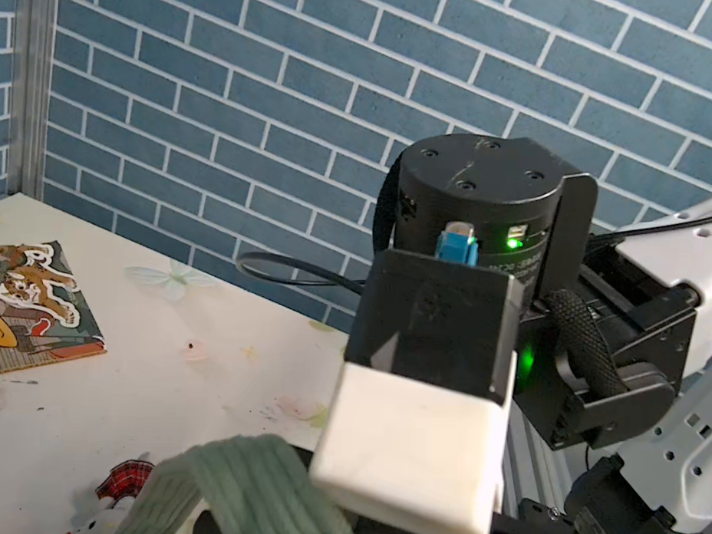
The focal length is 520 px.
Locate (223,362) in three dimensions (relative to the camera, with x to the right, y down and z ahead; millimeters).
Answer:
(-149, 100, 574)

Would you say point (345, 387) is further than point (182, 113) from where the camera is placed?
No

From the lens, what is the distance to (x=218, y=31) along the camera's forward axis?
0.625 meters

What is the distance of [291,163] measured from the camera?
67.6cm

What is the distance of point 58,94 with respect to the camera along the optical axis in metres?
0.682

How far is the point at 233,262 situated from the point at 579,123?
48.5 centimetres

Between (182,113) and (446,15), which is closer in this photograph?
(446,15)

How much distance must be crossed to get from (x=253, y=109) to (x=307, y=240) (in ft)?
0.584

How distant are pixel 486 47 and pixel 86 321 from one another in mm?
522

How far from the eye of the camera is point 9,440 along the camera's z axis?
40.9cm

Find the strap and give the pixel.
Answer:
(245, 500)

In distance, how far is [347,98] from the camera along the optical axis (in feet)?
2.081

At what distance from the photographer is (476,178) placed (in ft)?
0.562

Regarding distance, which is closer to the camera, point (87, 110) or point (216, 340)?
point (216, 340)

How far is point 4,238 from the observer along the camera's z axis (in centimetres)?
61.3

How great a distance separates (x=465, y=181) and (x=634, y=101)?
1.746ft

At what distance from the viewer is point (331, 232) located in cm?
70.7

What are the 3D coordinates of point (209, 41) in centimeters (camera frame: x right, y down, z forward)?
(-18.3, -26.2, 63.0)
